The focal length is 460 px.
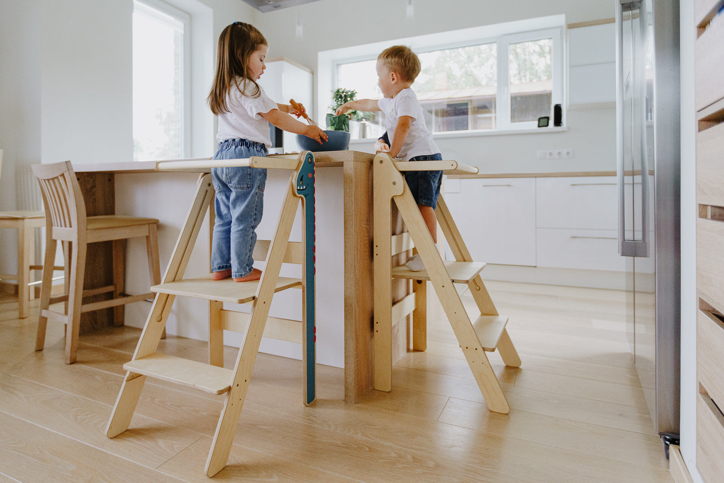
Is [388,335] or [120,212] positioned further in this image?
[120,212]

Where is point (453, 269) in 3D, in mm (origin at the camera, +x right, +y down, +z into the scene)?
(318, 96, 1587)

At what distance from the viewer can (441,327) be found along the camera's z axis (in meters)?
2.25

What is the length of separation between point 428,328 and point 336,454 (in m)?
1.17

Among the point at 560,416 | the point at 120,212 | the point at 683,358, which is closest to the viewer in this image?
the point at 683,358

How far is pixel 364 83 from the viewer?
476 cm

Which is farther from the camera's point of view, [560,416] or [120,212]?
[120,212]

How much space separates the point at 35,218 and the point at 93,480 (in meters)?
2.04

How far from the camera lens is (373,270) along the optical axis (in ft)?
5.02

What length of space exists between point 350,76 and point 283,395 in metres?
4.03

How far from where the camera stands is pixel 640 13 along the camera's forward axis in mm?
1352

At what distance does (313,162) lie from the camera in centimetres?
137

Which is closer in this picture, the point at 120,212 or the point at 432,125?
the point at 120,212

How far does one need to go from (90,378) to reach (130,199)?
0.94 m

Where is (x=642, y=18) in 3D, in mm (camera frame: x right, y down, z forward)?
(823, -655, 1336)

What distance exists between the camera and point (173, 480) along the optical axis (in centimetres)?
102

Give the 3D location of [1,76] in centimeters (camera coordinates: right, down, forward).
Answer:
(-251, -115, 316)

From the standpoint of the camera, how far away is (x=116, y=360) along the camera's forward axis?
1802 mm

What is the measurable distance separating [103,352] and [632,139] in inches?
85.0

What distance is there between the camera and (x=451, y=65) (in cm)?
435

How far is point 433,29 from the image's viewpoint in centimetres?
411

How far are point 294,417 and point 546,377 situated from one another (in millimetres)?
911

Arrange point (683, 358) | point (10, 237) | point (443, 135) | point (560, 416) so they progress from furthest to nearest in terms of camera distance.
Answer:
1. point (443, 135)
2. point (10, 237)
3. point (560, 416)
4. point (683, 358)
